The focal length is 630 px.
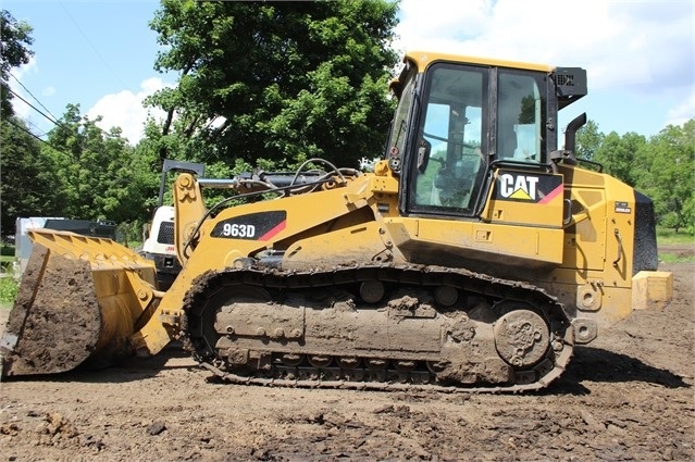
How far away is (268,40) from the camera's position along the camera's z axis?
49.3 ft

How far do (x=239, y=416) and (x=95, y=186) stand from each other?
35.0 metres

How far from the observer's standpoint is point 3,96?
78.4 feet

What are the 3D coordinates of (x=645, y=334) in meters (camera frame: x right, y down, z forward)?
(4.88, 1.69, 10.24)

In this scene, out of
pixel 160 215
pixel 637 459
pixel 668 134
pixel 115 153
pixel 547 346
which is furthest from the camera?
pixel 668 134

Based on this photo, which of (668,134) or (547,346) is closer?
(547,346)

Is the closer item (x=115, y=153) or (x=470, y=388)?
(x=470, y=388)

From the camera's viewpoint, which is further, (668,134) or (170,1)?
(668,134)

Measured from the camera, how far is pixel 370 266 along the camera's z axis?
5.88 metres

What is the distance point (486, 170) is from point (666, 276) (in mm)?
2048

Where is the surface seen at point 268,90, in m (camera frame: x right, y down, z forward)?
(-1.79, -3.17, 14.13)

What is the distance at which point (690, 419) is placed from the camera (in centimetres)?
535

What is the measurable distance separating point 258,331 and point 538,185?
3.04 m

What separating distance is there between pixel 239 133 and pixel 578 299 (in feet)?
32.6

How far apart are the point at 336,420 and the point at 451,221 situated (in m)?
2.21

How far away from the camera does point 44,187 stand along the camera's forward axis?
114ft

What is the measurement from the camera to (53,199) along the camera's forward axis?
3478 centimetres

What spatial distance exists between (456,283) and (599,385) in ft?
6.38

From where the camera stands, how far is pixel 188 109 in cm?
1470

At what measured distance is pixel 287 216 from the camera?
6.46 m

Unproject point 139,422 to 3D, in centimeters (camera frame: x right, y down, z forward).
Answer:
(-156, 144, 470)

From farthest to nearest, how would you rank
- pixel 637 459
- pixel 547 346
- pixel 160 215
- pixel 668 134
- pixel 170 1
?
pixel 668 134 > pixel 170 1 > pixel 160 215 > pixel 547 346 > pixel 637 459

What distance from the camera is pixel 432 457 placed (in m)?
4.21
